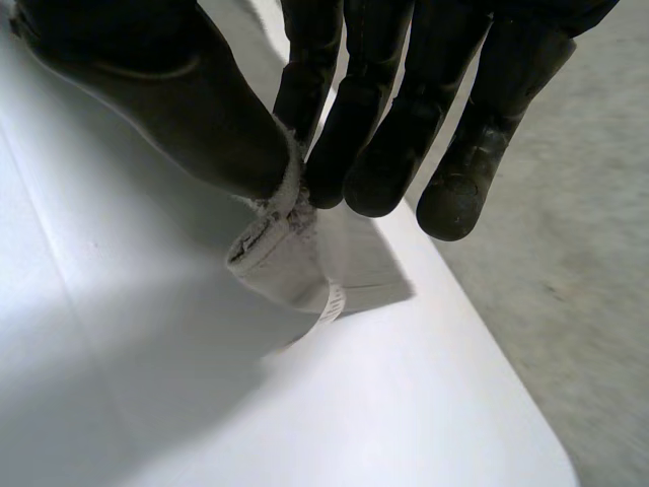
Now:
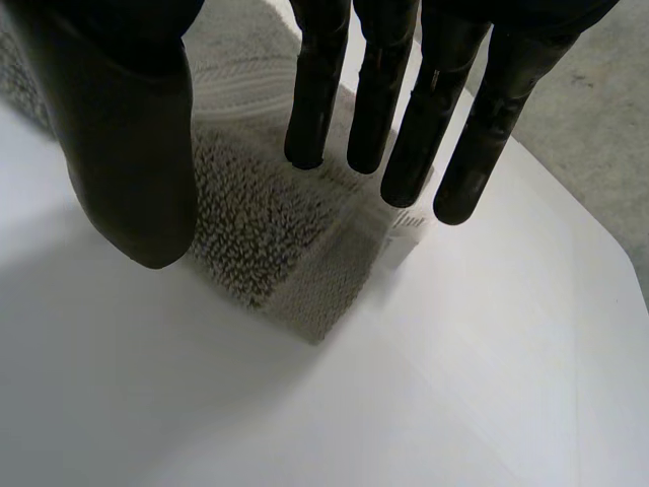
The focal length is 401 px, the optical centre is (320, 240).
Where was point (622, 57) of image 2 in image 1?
[589, 284]
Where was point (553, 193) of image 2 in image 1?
[505, 397]
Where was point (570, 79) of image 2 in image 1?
[542, 288]
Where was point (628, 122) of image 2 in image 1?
[589, 343]
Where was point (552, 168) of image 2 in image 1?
[514, 363]
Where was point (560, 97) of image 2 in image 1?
[530, 301]
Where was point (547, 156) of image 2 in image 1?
[511, 350]
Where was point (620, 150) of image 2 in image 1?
[579, 367]
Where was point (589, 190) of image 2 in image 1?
[546, 395]
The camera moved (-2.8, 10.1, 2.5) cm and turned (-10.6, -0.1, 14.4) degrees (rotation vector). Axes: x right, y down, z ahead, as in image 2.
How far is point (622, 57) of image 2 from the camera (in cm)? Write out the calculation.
Match in image 1: (589, 284)
Lens distortion: small
Corrected for the turn = (589, 284) rotated by (10.6, 0.1, -14.4) degrees = (587, 141)
Parallax in y = 141 - 57 = 84 px
Pixels from centre = 141 - 240 = -99 px
Depth = (focal length * move down - pixels from centre * move ahead) / parallax = (401 * 10.1 - (-99) * 2.5) / 84 = (4050.1 - (-247.5)) / 84 = 4297.6 / 84 = 51.2 cm
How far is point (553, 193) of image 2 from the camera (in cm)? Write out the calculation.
Match in image 1: (505, 397)
Lens distortion: small
Corrected for the turn = (505, 397) rotated by (10.6, 0.1, -14.4) degrees = (521, 269)
Parallax in y = 269 - 193 = 76 px
Pixels from centre = 269 - 240 = 29 px
Depth = (focal length * move down - pixels from centre * move ahead) / parallax = (401 * 10.1 - 29 * 2.5) / 76 = (4050.1 - 72.5) / 76 = 3977.6 / 76 = 52.3 cm
